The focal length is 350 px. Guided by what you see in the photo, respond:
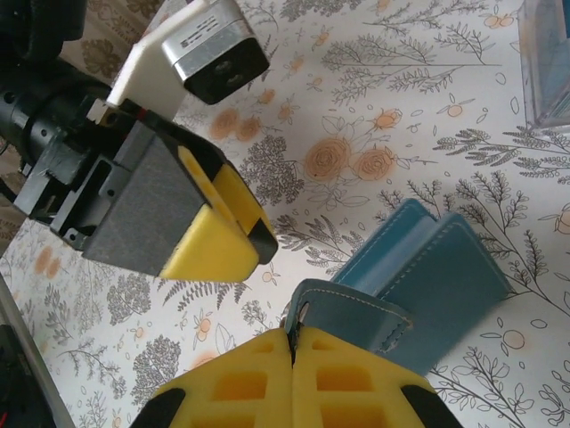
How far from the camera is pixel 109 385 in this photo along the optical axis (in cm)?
31.1

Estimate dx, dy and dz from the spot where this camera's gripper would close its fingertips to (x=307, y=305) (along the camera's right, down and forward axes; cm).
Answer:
(0.5, -0.9, 0.8)

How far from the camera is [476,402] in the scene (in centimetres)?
17.0

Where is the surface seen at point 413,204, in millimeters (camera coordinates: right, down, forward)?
(60, -4, 166)

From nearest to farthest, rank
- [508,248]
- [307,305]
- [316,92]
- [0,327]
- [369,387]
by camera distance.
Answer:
[369,387]
[307,305]
[508,248]
[316,92]
[0,327]

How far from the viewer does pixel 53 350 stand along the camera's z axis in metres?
0.379

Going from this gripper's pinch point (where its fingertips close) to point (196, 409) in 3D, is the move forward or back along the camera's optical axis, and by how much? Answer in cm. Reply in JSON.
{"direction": "back", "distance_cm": 3.7}

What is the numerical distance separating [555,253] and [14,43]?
29.5 centimetres

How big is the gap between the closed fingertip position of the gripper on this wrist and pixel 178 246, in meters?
0.066

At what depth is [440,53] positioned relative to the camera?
0.262m

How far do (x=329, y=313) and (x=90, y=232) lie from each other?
0.114 metres

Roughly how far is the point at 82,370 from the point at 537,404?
372 mm

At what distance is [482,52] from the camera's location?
24.4 centimetres

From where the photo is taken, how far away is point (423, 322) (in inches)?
6.10

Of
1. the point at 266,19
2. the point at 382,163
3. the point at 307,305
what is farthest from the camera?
the point at 266,19

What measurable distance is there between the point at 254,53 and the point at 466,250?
134 millimetres

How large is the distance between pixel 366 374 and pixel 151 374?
276 millimetres

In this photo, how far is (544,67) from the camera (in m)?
0.206

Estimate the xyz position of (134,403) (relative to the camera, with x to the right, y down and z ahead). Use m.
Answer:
(-0.127, 0.158, 0.287)

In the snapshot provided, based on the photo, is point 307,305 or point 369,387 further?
point 307,305

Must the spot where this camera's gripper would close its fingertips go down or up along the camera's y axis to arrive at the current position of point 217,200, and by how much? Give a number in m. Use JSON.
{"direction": "up", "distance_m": 0.041}

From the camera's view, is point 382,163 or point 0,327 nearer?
point 382,163

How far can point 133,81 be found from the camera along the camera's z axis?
165mm

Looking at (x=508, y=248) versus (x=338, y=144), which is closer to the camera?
(x=508, y=248)

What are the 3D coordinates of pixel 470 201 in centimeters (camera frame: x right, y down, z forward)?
(11.0, -0.7, 20.9)

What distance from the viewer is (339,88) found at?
0.997 feet

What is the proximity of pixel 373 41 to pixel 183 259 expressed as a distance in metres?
0.265
